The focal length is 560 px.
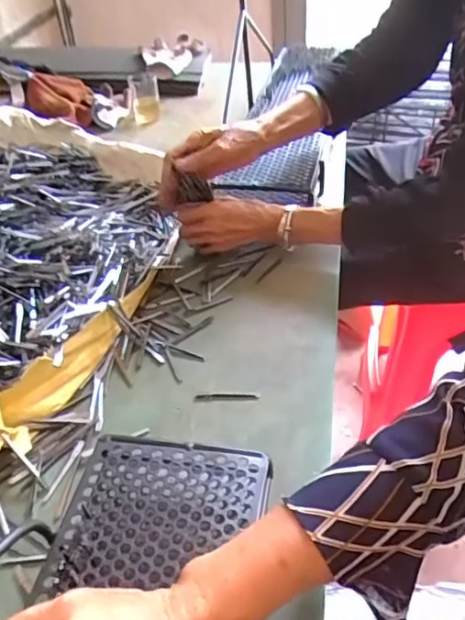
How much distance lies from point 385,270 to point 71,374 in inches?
19.04

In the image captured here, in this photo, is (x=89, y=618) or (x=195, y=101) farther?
(x=195, y=101)

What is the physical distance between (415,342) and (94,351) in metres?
0.608

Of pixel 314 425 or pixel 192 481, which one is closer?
pixel 192 481

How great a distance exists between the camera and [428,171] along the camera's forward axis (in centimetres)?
92.2

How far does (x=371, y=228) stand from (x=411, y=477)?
19.39 inches

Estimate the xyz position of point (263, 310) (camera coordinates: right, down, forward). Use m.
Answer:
(0.038, 0.001, 0.695)

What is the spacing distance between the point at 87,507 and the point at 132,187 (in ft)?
2.082

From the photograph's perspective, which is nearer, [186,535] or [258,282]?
[186,535]

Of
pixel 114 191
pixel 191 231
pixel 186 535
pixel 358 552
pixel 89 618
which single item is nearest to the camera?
pixel 89 618

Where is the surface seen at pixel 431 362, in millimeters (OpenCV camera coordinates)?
(364, 97, 1028)

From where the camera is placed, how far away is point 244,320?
67.4 centimetres

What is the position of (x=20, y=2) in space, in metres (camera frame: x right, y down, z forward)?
(-0.830, -1.206, 2.236)

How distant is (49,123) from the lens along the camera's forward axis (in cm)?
108.7

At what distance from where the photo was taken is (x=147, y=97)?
1.225m

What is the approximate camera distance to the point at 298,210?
0.739 metres

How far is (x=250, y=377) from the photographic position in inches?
23.99

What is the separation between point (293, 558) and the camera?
1.026 feet

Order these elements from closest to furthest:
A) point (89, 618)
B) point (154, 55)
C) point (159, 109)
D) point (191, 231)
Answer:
point (89, 618)
point (191, 231)
point (159, 109)
point (154, 55)

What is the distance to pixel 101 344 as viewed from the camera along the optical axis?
648 mm

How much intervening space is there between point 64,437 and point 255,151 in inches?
16.89

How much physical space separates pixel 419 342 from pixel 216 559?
2.502 feet

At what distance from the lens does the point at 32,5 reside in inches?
88.90
